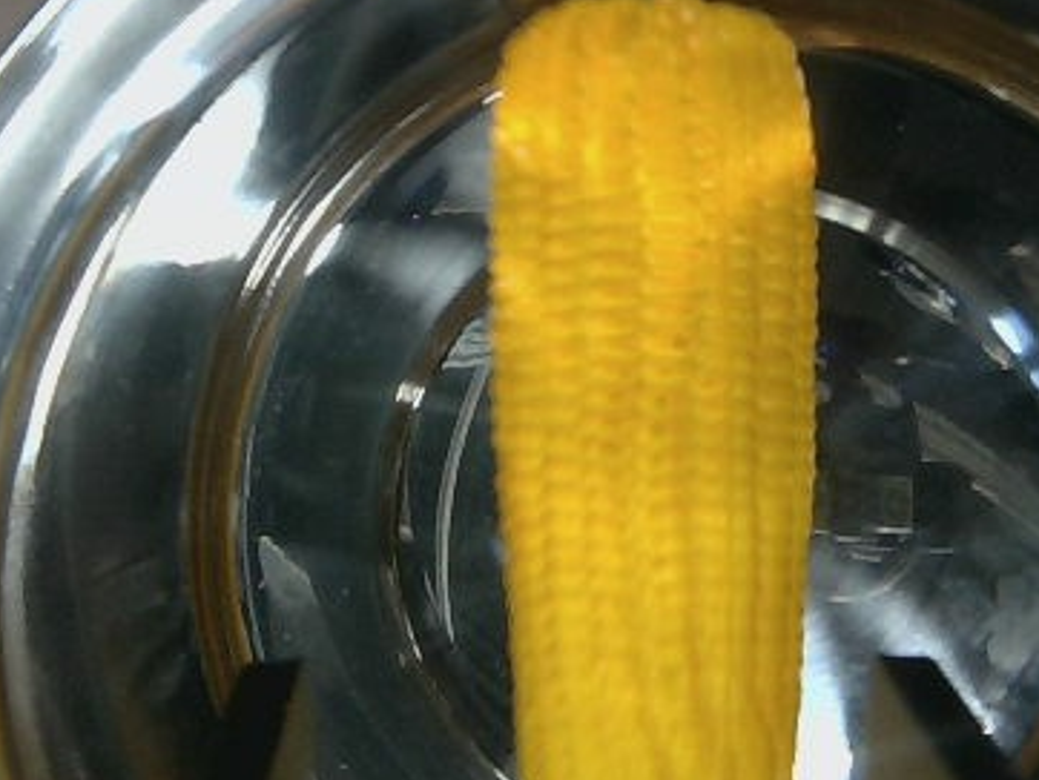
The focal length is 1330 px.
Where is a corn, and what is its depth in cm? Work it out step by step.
Location: (652, 219)
Edge pixels: (497, 458), (810, 458)
Span in the image = 810 - 497 = 313 px
Physical span ≈ 3.9 cm
Depth = focal length * physical span / span in the image = 1330 * 3.9 / 313 = 16.6 cm
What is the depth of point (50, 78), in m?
0.187
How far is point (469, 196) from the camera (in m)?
0.254
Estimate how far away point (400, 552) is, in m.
0.264
